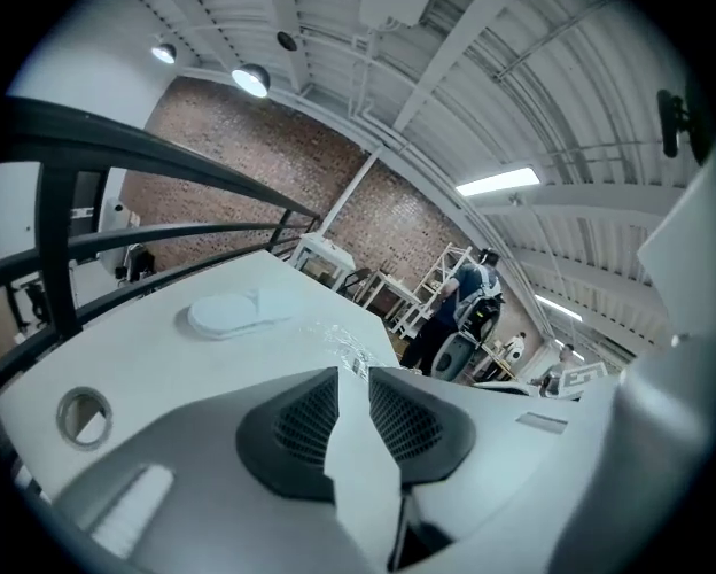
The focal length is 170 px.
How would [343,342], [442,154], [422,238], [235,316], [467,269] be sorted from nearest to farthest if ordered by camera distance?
1. [235,316]
2. [343,342]
3. [467,269]
4. [442,154]
5. [422,238]

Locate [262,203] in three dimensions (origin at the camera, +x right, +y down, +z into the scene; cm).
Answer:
(-161.7, -141.0, 254.2)

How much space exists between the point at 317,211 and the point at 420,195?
1.828 meters

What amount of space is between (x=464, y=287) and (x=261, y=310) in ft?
4.493

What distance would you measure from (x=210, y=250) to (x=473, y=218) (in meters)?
4.796

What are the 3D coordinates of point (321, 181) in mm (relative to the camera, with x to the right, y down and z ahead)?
(-592, -1738, 2573)

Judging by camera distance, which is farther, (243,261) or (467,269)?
(467,269)

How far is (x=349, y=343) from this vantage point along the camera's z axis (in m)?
0.463

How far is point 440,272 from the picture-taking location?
3194mm

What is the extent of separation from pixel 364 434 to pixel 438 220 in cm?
342.1

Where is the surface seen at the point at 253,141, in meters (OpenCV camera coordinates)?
(-1.782, -2.485, 2.152)

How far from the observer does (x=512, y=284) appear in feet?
11.473

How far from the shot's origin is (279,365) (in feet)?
0.880

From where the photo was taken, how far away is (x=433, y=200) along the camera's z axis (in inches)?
109.47

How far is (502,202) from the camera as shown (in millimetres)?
2078

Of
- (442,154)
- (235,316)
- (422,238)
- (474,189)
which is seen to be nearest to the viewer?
(235,316)

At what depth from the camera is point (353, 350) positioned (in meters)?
0.446

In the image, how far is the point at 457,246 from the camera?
312.7 cm

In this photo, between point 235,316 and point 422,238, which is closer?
point 235,316

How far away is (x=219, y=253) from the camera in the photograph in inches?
102.37

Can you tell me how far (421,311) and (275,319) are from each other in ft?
9.163

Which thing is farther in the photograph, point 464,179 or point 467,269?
point 464,179

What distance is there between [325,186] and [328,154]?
0.561 m
